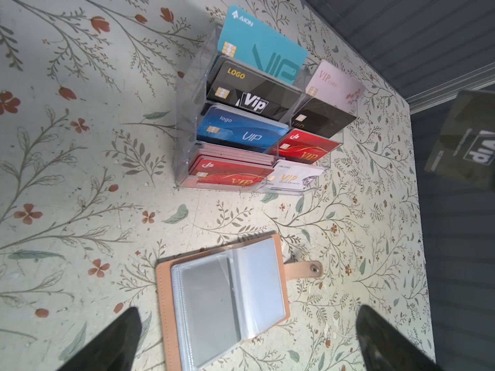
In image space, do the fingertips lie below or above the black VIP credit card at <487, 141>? Below
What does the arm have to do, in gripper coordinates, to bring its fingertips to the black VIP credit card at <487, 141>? Right by 0.180 meters, up by 0.048 meters and forward by 0.097 meters
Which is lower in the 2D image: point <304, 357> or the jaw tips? Point <304, 357>
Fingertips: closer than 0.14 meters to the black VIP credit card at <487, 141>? No
